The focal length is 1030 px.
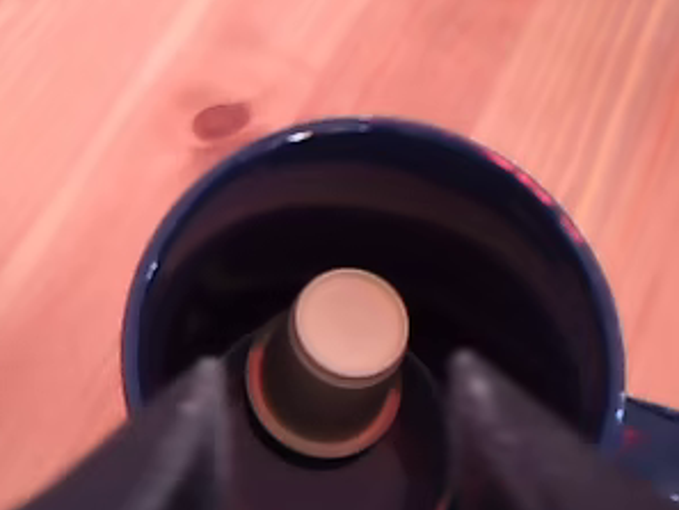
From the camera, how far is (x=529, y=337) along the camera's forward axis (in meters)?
0.208

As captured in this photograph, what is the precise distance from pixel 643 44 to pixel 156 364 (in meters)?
0.199

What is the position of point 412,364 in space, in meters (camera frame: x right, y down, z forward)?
(0.017, 0.026, 0.253)

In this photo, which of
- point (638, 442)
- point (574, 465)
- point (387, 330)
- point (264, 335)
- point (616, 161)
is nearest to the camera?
point (574, 465)

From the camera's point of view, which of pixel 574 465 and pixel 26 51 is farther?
pixel 26 51

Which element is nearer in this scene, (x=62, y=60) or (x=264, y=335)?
(x=264, y=335)

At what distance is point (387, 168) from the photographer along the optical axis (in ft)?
0.640

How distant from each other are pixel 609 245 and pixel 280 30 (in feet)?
0.365

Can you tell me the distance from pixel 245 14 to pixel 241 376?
115mm

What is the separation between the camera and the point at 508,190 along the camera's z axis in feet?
0.613

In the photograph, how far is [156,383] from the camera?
0.179 metres

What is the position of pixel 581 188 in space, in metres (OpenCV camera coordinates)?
(0.068, -0.019, 0.293)

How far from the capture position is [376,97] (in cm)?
29.5

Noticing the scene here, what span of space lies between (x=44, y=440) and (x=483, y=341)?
4.21 inches

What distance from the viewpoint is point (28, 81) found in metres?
0.282

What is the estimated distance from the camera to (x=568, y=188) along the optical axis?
29.2 cm

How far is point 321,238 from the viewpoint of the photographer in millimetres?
219

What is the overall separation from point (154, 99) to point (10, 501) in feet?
0.367

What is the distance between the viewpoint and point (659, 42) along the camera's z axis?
0.314 meters

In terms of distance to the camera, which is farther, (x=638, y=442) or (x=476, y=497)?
(x=638, y=442)

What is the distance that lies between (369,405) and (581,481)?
128 millimetres

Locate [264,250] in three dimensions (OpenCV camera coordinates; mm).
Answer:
(-16, -1, 213)

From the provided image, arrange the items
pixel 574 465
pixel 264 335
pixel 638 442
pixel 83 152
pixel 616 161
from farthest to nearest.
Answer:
pixel 616 161
pixel 83 152
pixel 264 335
pixel 638 442
pixel 574 465
